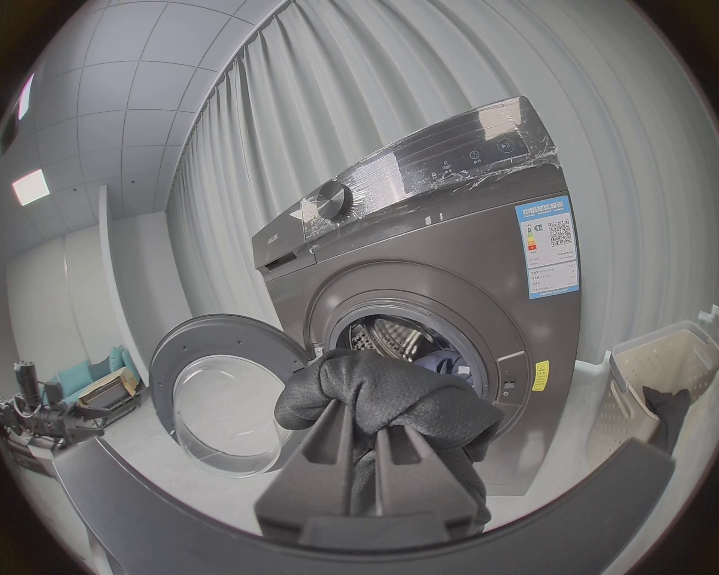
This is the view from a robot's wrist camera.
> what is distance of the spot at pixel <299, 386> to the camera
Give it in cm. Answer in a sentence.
The spot at pixel <299, 386> is at a depth of 8.0 centimeters.
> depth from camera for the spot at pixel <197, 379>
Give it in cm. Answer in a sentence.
From the lens, the spot at pixel <197, 379> is about 32.4 centimeters away.
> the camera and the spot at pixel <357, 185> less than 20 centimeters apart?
No
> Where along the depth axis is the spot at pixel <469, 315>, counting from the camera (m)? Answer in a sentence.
The estimated depth of the spot at pixel <469, 315> from the camera is 0.246 meters.
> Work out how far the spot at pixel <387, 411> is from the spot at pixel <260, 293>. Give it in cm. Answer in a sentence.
The actual distance between the spot at pixel <387, 411> and the spot at pixel <260, 293> is close to 155.5 centimeters.
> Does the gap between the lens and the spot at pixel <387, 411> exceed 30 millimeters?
Yes
